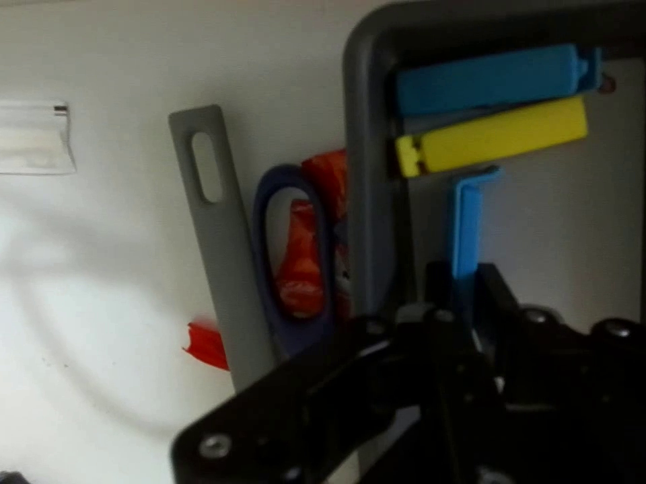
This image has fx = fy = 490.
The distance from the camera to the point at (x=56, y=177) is 0.207m.
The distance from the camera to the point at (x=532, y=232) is 0.173m.
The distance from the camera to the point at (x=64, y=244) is 0.214m.
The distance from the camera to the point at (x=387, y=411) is 0.123m.
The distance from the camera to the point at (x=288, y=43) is 0.179m.
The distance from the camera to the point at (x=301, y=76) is 0.181m.
